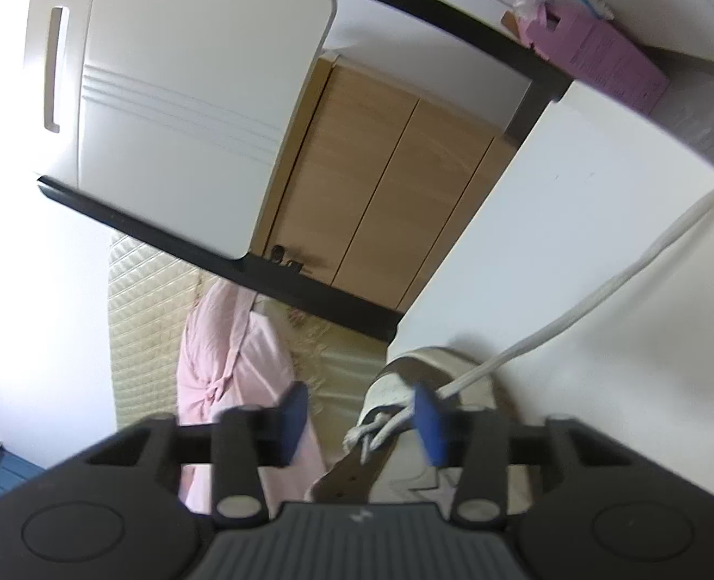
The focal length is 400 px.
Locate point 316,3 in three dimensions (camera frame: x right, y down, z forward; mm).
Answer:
(-31, -217, 251)

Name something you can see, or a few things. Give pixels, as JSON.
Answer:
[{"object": "loose lace strand", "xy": [581, 308]}]

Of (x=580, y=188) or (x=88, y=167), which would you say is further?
(x=88, y=167)

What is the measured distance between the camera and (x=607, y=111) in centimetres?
20.3

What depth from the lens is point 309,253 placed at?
75.7 cm

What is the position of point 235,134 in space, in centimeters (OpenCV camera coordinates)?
(-10.9, -13.9, 33.3)

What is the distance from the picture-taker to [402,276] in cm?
79.2

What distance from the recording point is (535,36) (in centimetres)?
55.1

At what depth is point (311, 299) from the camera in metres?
0.448

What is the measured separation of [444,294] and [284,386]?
433mm

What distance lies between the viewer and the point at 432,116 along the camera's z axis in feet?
2.003

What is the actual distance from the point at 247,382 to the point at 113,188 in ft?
1.408

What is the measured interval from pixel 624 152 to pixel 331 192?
1.803 feet

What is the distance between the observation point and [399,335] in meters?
0.442

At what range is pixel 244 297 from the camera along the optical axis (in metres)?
0.904

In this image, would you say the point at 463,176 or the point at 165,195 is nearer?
the point at 165,195

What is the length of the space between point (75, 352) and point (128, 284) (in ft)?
2.213

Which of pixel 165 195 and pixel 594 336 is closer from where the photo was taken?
pixel 594 336
